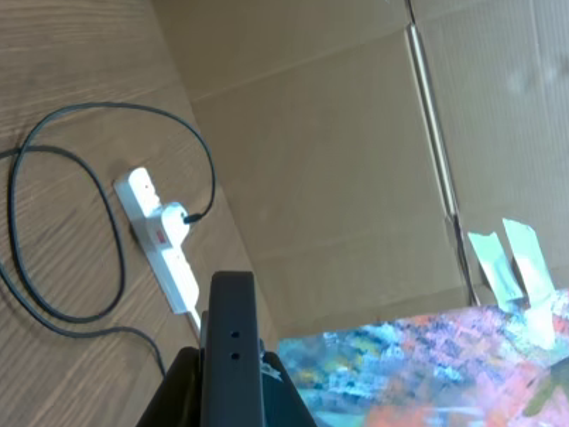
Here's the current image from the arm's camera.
Operator: Depth ordering question: the spot at pixel (109, 381) in front of the spot at pixel (261, 95) relative to the camera?
Robot: yes
Operator: Could you estimate how much farther the spot at pixel (343, 410) is from the camera than the spot at pixel (23, 86) in inches?
Robot: about 30.2 in
Operator: Estimate the camera's range to the spot at pixel (288, 275). (in inches)
Robot: about 41.2 in
Operator: What distance is the spot at pixel (360, 287) from the camera at in inches?
Robot: about 41.1 in
Operator: Any idea how far the spot at pixel (109, 381) is from the spot at pixel (343, 410) in inches?
Robot: about 34.7 in
